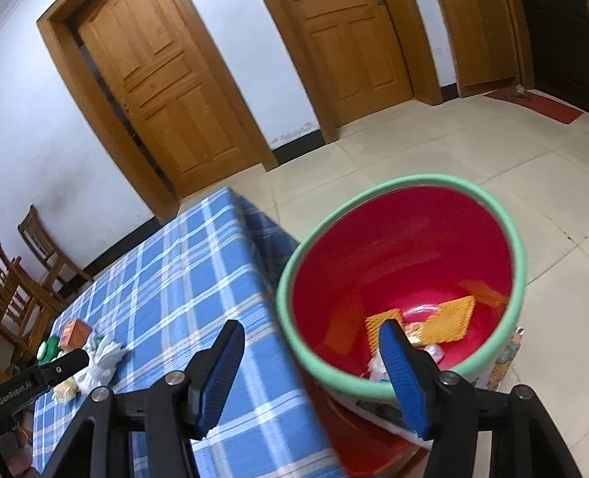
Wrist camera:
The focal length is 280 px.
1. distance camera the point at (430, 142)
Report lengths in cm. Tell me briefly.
Looking through the camera, the point at (430, 142) is about 135.3 centimeters away.
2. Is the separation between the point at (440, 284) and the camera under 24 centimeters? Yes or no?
No
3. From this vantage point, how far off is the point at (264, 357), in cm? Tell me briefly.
The camera sees the point at (264, 357) at a depth of 19.6 centimeters.
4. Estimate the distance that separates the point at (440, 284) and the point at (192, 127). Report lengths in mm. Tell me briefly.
The distance of the point at (440, 284) from the point at (192, 127) is about 1946 millimeters.
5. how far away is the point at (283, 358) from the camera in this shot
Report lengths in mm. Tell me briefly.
From the lens, the point at (283, 358) is about 190 millimeters away.
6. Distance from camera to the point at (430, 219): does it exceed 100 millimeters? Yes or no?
Yes
